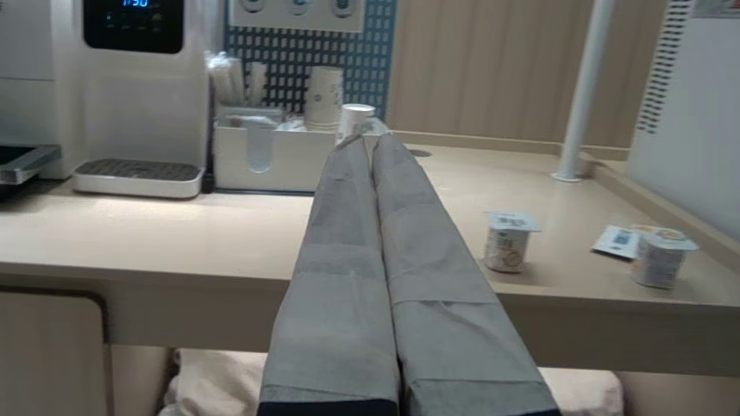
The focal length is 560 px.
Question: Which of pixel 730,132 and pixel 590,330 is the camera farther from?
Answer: Pixel 730,132 is the more distant one.

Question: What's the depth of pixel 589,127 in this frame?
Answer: Roughly 1.352 metres.

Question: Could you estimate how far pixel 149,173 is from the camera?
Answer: That's 0.836 metres.

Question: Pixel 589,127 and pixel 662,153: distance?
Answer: It comes to 0.336 metres.

